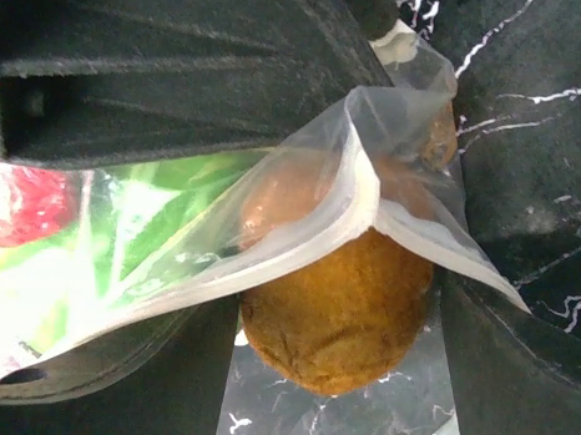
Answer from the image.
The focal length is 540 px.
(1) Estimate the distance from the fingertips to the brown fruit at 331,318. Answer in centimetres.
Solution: Approximately 2.8 centimetres.
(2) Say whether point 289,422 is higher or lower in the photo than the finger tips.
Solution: Lower.
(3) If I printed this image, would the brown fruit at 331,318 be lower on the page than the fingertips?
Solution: Yes.
